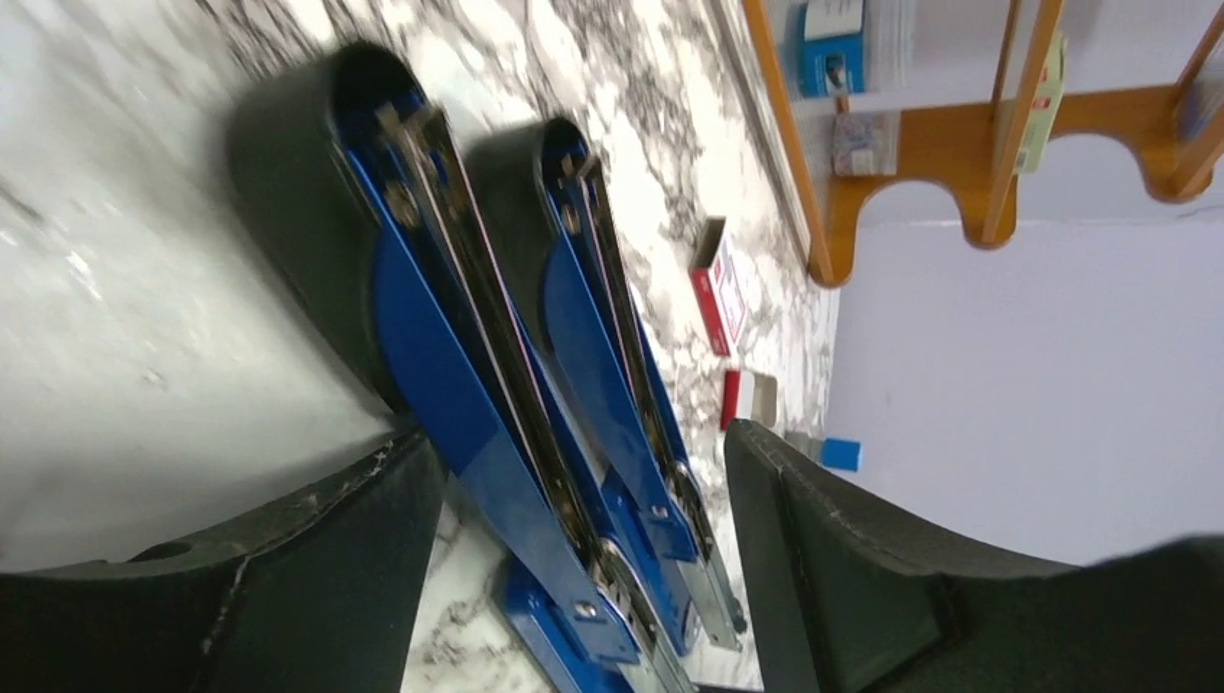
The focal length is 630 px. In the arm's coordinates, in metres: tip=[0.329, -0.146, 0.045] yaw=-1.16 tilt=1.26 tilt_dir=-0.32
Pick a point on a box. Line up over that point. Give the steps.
Box: pixel (716, 282)
Spot straight below the gripper: (564, 430)
Offset right in the picture ~ 0.179 m
Offset up in the picture ~ 0.040 m
Picture right, in the arm's axes = (cos(yaw), sin(yaw)) = (cos(-1.16), sin(-1.16)) = (0.399, -0.917)
Picture up, in the arm's axes = (-sin(yaw), cos(yaw)) = (0.917, 0.399)
Move = offset right * picture right + offset up * picture up = 0.179 * (0.399, -0.917) + 0.040 * (0.917, 0.399) = (0.108, -0.148) m
Target = tip + move = (0.329, -0.146) + (0.108, -0.148) = (0.437, -0.294) m
Length of the move = sqrt(0.108**2 + (-0.148)**2) = 0.183 m
Already lined up (within 0.02 m)? 0.183 >= 0.02, so no
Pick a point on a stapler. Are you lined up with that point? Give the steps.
Stapler: pixel (358, 205)
Spot straight below the gripper: (564, 430)
Offset right in the picture ~ -0.059 m
Offset up in the picture ~ 0.045 m
Picture right, in the arm's axes = (cos(yaw), sin(yaw)) = (cos(-1.16), sin(-1.16)) = (0.399, -0.917)
Picture up, in the arm's axes = (-sin(yaw), cos(yaw)) = (0.917, 0.399)
Move = offset right * picture right + offset up * picture up = -0.059 * (0.399, -0.917) + 0.045 * (0.917, 0.399) = (0.018, 0.072) m
Target = tip + move = (0.329, -0.146) + (0.018, 0.072) = (0.347, -0.074) m
Length of the move = sqrt(0.018**2 + 0.072**2) = 0.074 m
Lined up (within 0.02 m)? 0.074 >= 0.02, so no
